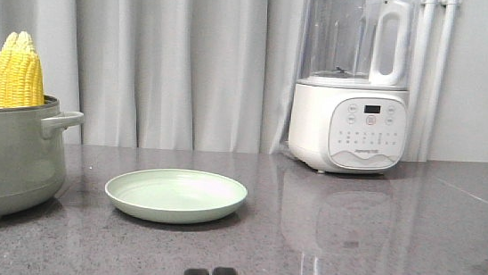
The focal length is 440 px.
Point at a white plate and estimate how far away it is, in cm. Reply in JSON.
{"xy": [173, 195], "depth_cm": 65.1}
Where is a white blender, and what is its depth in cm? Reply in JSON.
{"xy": [349, 115], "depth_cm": 80.0}
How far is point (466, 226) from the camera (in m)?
0.622
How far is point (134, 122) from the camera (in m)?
0.993
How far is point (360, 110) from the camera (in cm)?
79.8
